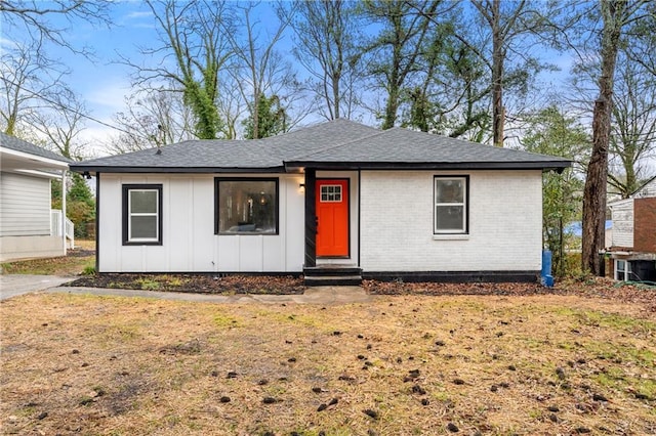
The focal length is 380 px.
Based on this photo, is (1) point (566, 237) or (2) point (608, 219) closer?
(1) point (566, 237)

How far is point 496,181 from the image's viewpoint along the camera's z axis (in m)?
9.02

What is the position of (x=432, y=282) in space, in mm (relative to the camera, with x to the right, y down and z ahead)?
(2481, 1552, 8984)

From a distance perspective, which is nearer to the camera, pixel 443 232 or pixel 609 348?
pixel 609 348

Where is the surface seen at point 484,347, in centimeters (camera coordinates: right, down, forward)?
(185, 154, 446)

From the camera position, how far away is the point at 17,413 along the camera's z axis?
2895 mm

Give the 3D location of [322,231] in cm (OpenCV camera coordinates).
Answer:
(-14, 35, 956)

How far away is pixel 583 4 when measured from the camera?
33.7 feet

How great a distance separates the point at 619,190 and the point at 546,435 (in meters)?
22.6

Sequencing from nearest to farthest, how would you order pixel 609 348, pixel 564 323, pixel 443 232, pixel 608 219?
pixel 609 348 < pixel 564 323 < pixel 443 232 < pixel 608 219

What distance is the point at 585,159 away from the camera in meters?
14.3

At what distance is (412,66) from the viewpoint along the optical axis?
20047 mm

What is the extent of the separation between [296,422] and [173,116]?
25.7 meters

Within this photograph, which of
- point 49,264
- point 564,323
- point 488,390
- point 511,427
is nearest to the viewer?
point 511,427

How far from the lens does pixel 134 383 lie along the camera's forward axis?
11.3ft

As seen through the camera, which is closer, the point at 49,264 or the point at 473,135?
the point at 49,264

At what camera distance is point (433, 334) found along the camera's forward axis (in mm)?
5004

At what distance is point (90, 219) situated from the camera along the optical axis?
22562mm

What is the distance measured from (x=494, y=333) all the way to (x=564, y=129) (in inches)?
378

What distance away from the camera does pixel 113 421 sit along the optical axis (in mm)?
2803

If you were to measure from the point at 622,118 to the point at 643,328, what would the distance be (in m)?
17.6

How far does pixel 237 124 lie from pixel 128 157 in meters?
15.5

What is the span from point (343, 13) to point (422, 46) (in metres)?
5.58
